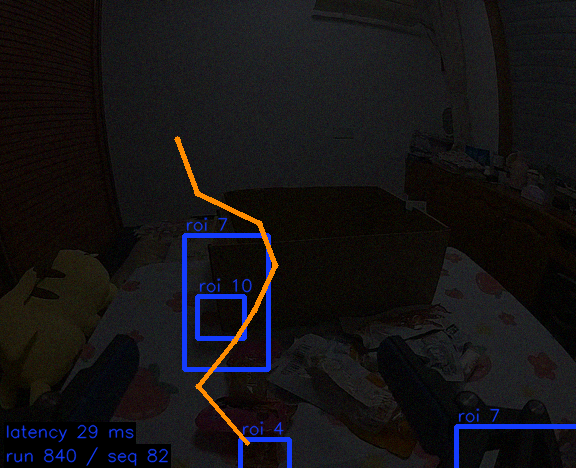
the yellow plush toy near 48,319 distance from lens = 44 centimeters
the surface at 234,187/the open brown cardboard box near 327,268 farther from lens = the surface at 234,187
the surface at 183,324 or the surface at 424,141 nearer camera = the surface at 183,324
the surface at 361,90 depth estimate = 202 centimeters
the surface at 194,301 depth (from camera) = 40 centimeters
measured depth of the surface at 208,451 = 18 centimeters
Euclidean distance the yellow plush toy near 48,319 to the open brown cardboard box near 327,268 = 59 centimeters
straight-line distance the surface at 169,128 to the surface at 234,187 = 69 centimeters
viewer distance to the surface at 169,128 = 191 centimeters
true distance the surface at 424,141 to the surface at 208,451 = 236 centimeters
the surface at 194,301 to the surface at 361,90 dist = 218 centimeters
